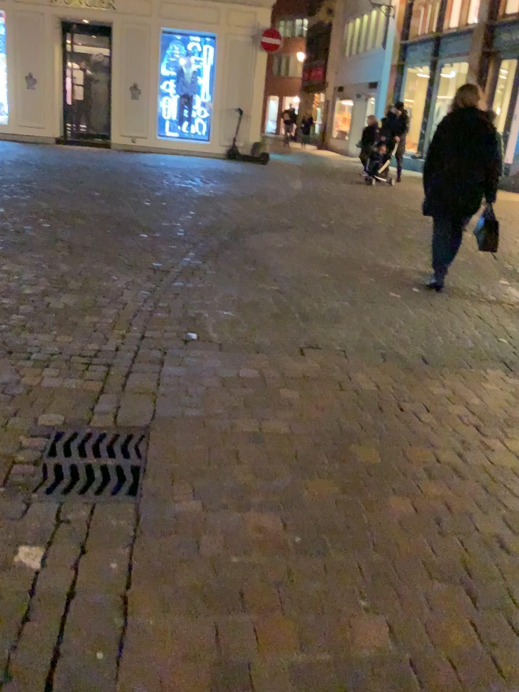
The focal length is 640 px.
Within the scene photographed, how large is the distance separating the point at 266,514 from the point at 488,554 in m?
0.73

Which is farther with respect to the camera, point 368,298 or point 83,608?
point 368,298

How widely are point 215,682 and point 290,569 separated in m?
0.46

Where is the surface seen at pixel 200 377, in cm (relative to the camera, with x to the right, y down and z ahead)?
(-30, 16, 322)

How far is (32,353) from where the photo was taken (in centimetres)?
333

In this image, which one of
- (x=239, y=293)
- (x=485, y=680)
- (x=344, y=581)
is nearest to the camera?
(x=485, y=680)

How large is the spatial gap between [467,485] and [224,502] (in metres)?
0.93

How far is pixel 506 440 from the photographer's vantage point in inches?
110

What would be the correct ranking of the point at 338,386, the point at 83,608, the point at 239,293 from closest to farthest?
the point at 83,608
the point at 338,386
the point at 239,293

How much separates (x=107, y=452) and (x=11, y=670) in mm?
1051

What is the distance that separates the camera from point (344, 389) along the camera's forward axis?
322cm

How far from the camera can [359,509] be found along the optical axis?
2.24 m

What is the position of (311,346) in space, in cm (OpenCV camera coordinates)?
(31, 1, 375)

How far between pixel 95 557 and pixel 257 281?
10.7 feet

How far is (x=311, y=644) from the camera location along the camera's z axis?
1670 mm

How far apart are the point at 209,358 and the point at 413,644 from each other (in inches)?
79.3

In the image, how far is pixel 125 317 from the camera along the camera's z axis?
3970 mm

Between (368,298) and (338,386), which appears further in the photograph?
(368,298)

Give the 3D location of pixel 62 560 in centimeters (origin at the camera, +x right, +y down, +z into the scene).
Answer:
(-59, 64, 191)

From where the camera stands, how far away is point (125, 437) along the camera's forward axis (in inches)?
104

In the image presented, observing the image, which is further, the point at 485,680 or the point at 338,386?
the point at 338,386

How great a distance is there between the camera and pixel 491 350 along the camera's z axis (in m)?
4.00

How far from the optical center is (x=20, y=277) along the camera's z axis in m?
4.53
